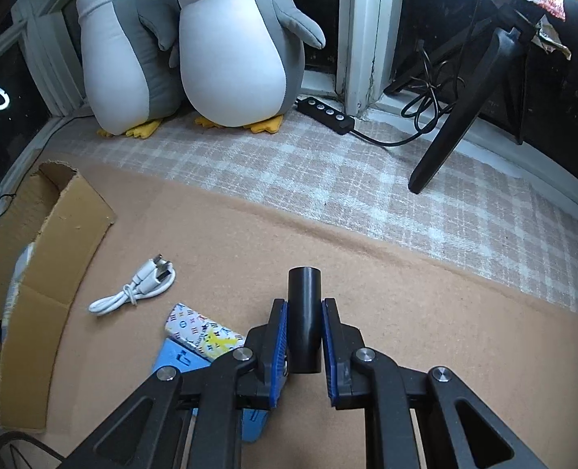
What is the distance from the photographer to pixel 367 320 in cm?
14.0

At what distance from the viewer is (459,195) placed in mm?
186

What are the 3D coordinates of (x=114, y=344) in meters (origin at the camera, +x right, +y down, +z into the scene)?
(-0.132, 0.080, 0.140)

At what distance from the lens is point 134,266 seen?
0.172 metres

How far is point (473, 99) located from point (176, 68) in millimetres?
305

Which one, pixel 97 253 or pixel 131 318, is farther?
pixel 97 253

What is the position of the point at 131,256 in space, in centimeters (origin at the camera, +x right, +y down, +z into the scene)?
(-13.0, 1.7, 17.7)

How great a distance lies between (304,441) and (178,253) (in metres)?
0.153

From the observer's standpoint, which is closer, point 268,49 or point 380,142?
point 268,49

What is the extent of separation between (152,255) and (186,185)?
0.234 ft

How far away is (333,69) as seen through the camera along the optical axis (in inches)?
10.24

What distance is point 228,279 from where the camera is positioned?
16.1 centimetres

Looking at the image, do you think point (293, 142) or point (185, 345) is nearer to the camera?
point (185, 345)

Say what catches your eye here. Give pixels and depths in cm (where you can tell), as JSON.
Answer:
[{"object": "tripod leg", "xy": [457, 123], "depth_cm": 13.9}, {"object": "black cylinder", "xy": [305, 305], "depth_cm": 11.0}, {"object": "black power strip", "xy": [327, 108], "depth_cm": 24.0}, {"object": "patterned white case", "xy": [205, 331], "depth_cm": 13.4}, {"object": "white coiled cable", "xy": [136, 289]}]

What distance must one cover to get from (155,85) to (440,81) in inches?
11.75

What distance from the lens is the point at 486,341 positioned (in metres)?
0.120

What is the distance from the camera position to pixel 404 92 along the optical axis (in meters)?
0.236

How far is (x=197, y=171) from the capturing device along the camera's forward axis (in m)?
0.221
